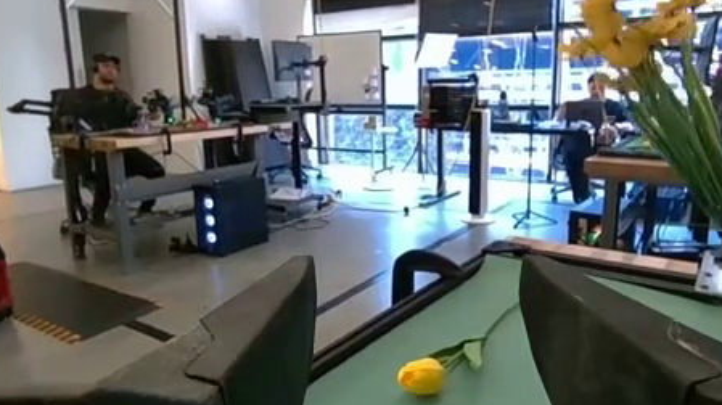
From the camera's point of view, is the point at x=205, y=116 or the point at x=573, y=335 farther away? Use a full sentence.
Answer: Seen from the camera, of the point at x=573, y=335 and the point at x=205, y=116 the further one is the point at x=205, y=116.
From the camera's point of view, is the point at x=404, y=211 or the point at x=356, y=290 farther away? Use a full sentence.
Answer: Seen from the camera, of the point at x=356, y=290 and the point at x=404, y=211 the further one is the point at x=404, y=211.
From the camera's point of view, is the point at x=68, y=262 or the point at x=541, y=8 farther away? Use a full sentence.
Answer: Seen from the camera, of the point at x=541, y=8 and the point at x=68, y=262 the further one is the point at x=541, y=8.
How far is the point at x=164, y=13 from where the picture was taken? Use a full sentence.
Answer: The point at x=164, y=13 lies at roughly 4.10 m from the camera.
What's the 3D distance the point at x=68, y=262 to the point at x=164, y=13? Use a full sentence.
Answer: distance from the point at x=68, y=262 to the point at x=164, y=13 is roughly 2.06 m
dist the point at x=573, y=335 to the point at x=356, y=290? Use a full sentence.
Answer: The vector from the point at x=573, y=335 to the point at x=356, y=290 has a length of 2.77 m.
